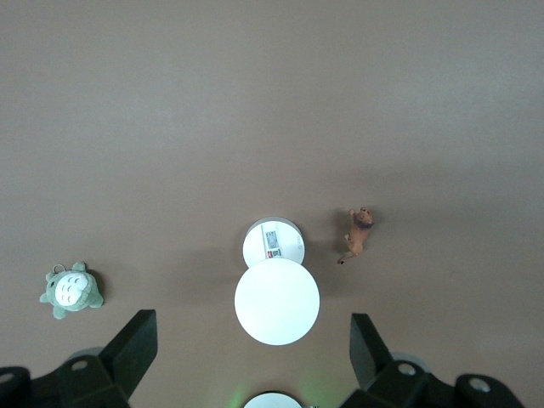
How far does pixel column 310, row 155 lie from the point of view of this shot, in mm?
625 mm

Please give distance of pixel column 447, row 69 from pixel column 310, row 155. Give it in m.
0.292 m

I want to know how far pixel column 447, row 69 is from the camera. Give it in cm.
59.5 cm

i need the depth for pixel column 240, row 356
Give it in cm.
71.0 cm

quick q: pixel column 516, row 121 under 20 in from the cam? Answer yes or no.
no

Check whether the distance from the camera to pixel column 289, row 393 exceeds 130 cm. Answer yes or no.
no

